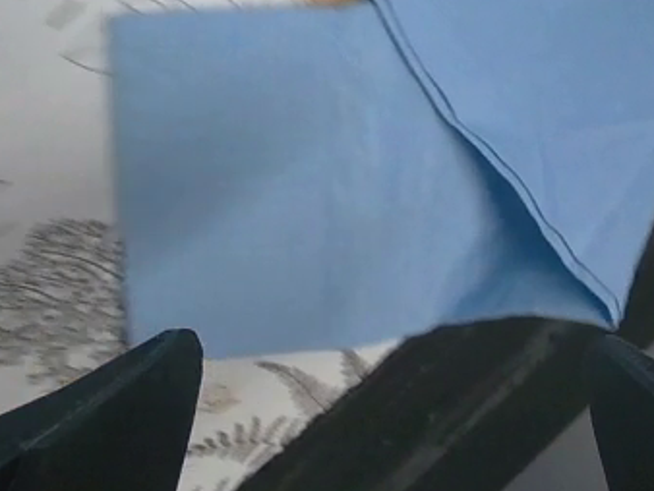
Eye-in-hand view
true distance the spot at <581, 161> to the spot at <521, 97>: 3 centimeters
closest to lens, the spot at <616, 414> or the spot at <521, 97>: the spot at <616, 414>
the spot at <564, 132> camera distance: 23 centimeters
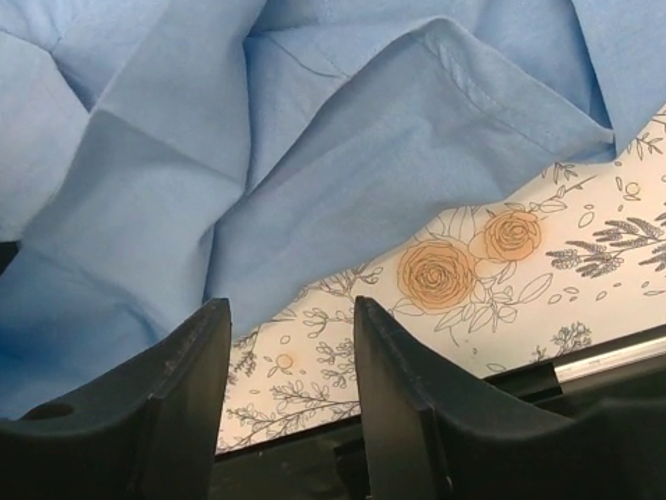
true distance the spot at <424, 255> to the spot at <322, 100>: 10 centimeters
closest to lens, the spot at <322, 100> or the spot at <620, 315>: the spot at <322, 100>
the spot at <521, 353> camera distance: 29 centimeters
